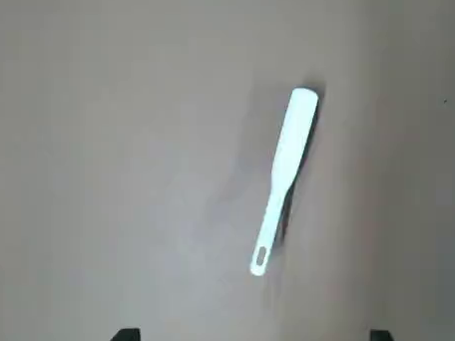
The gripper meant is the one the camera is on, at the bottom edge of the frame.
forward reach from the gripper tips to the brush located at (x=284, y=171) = 42.8 cm
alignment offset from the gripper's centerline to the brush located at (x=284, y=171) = Right: 1.1 cm; up: 5.5 cm
